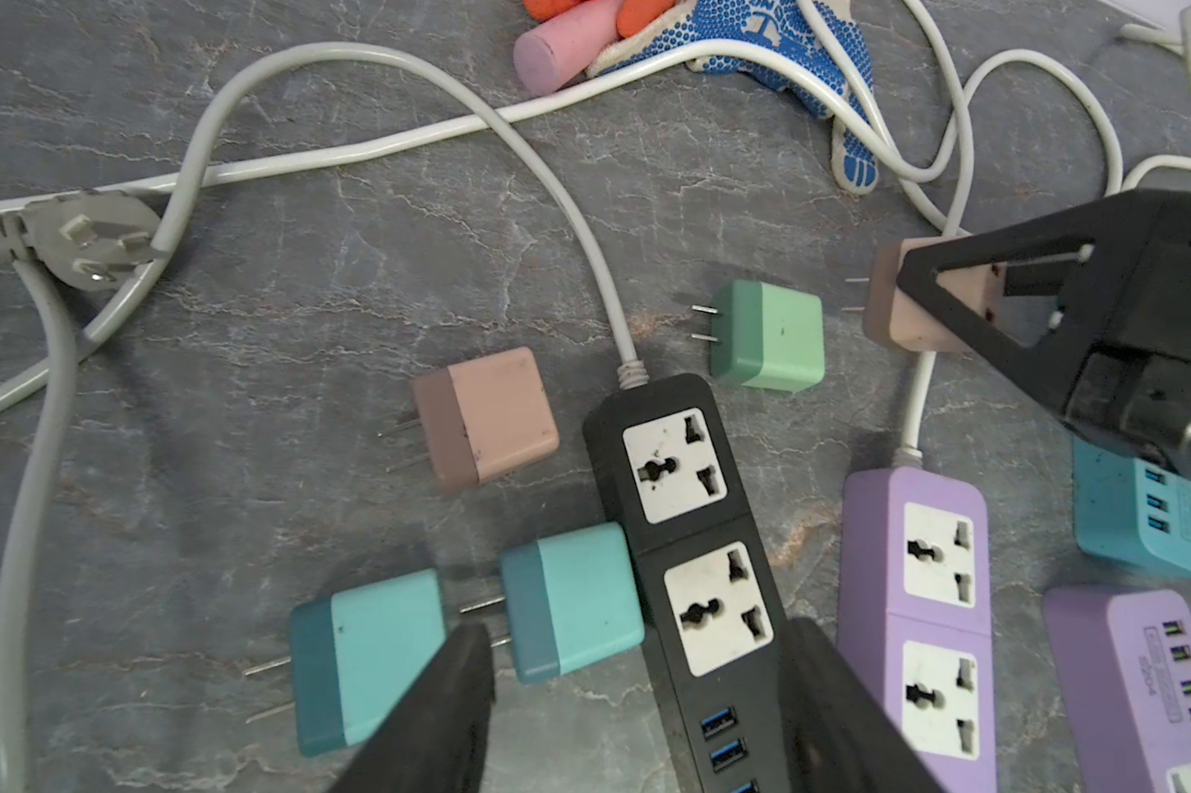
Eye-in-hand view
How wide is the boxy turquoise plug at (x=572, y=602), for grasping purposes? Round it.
About 2 in, judging by the image.

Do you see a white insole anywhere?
no

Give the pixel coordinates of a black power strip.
(x=687, y=522)

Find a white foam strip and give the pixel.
This photo doesn't show any white foam strip.

